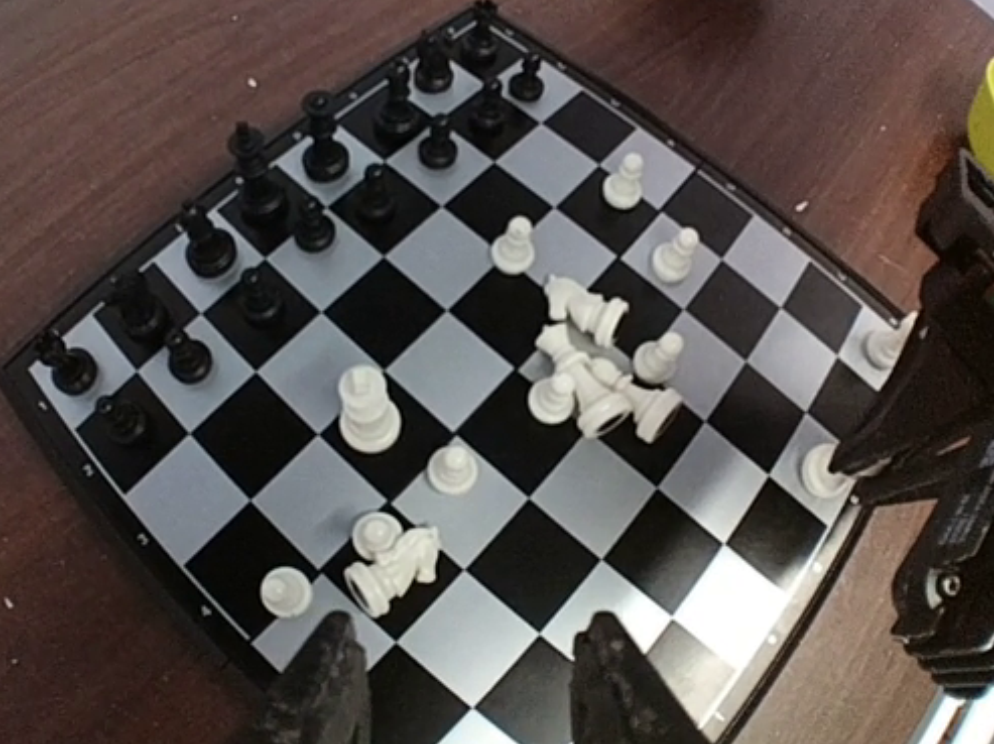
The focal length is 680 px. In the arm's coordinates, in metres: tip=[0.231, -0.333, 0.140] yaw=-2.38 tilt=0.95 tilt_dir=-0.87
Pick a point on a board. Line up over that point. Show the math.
Board: at (694, 535)
Spot straight below the gripper: (438, 644)
Error right in the picture ≈ 0.085 m
Error up in the picture ≈ 0.035 m
Picture right, in the arm's axes = (cos(yaw), sin(yaw)) = (cos(-2.38), sin(-2.38)) = (-0.724, -0.690)
Picture up, in the arm's axes = (-sin(yaw), cos(yaw)) = (0.690, -0.724)
Move = error right × picture right + error up × picture up = 0.085 × (-0.724, -0.690) + 0.035 × (0.690, -0.724) = (-0.037, -0.084) m
Target = tip + move = (0.231, -0.333) + (-0.037, -0.084) = (0.194, -0.417) m
Length of the move = √((-0.037)² + (-0.084)²) = 0.092 m
Lined up before moving (within 0.02 m)? 0.092 ≥ 0.02, so no
